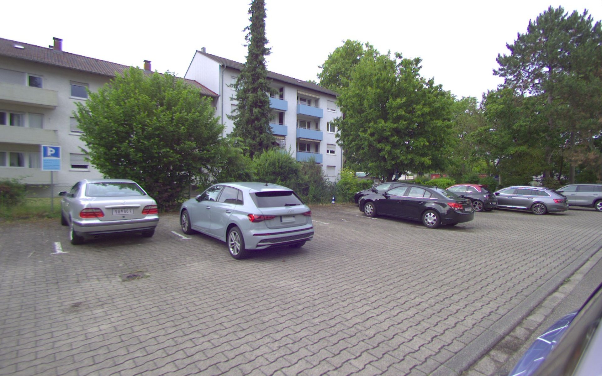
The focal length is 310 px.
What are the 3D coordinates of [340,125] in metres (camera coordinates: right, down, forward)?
(3.07, -4.03, 22.27)

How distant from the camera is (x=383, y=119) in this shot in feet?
63.6

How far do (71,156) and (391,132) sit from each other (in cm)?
2488

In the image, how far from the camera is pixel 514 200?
59.1 ft

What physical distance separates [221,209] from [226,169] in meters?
7.51

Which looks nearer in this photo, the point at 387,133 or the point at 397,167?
the point at 387,133

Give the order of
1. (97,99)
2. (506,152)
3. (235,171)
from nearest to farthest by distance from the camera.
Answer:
(97,99) → (235,171) → (506,152)

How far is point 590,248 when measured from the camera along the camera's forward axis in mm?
7340

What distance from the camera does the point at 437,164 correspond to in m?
22.4

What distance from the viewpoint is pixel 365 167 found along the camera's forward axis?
22542 mm

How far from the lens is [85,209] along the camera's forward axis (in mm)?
6277

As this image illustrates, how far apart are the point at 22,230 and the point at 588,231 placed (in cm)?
1666

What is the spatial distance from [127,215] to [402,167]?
17655 mm

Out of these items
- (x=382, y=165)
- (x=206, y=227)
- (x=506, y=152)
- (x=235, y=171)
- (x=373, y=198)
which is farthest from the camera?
(x=506, y=152)

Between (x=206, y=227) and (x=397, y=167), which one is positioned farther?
(x=397, y=167)

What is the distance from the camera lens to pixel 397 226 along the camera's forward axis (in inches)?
422

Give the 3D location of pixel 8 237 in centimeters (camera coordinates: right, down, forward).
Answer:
(-663, 117, 717)

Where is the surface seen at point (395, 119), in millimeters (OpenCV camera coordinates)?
(6382, -4069, 20249)

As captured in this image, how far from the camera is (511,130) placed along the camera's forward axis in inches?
1038

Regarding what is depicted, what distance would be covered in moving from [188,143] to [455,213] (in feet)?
32.3

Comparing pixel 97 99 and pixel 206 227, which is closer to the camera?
pixel 206 227

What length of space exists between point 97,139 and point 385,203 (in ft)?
35.3

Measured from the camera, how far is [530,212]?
17.7 metres
